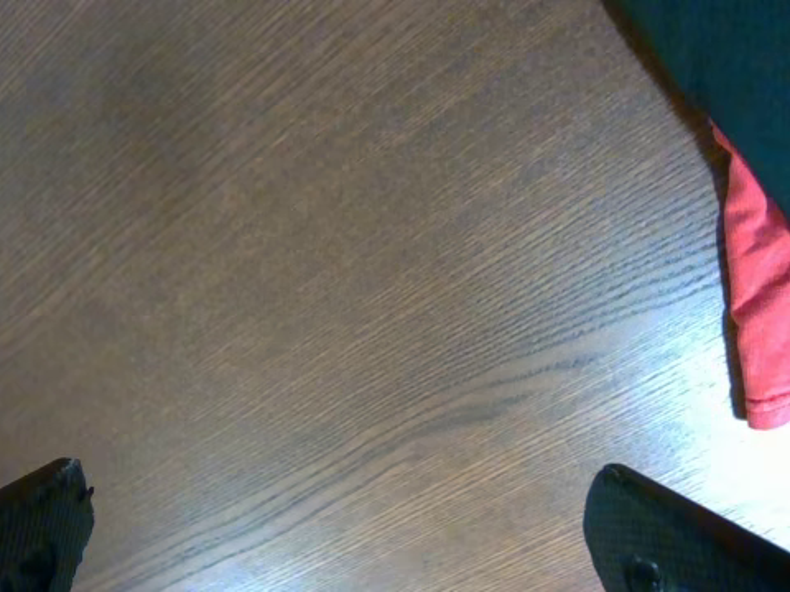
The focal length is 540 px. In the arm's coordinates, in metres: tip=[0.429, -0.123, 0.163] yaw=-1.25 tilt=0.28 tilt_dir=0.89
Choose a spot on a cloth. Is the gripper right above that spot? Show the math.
Cloth: pixel (764, 60)
Where the gripper would land: (393, 300)
Offset right in the picture ≈ 0.140 m
Offset up in the picture ≈ 0.102 m
Picture right, in the arm's axes = (cos(yaw), sin(yaw)) = (cos(-1.25), sin(-1.25)) = (0.315, -0.949)
Picture up, in the arm's axes = (-sin(yaw), cos(yaw)) = (0.949, 0.315)
Move = offset right × picture right + offset up × picture up = 0.140 × (0.315, -0.949) + 0.102 × (0.949, 0.315) = (0.141, -0.101) m
New position = tip + move = (0.429, -0.123) + (0.141, -0.101) = (0.570, -0.224) m
Distance to move = √(0.141² + (-0.101)²) = 0.173 m
Lined up (within 0.02 m)? 0.173 ≥ 0.02, so no
